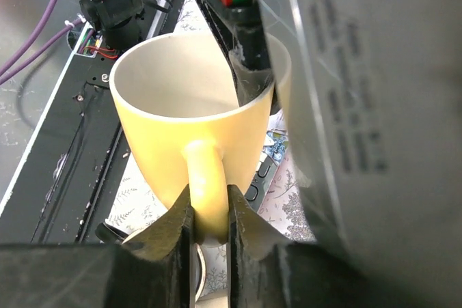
**Question:** Teleop here, how wide is the handle located at (x=208, y=185) so I can set the jaws?
A. 96 millimeters
B. 14 millimeters
C. 26 millimeters
D. 50 millimeters
**Answer:** B

**Question:** Along the viewing direction, how far away is the handle located at (x=208, y=185)?
A. 25 millimeters
B. 112 millimeters
C. 12 millimeters
D. 53 millimeters
**Answer:** B

**Question:** What is the longest dimension of the handle located at (x=208, y=185)?
A. 22 millimeters
B. 41 millimeters
C. 79 millimeters
**Answer:** B

**Question:** How far does the yellow mug lie from the point of view of this shot?
A. 451 millimeters
B. 864 millimeters
C. 236 millimeters
D. 123 millimeters
**Answer:** D

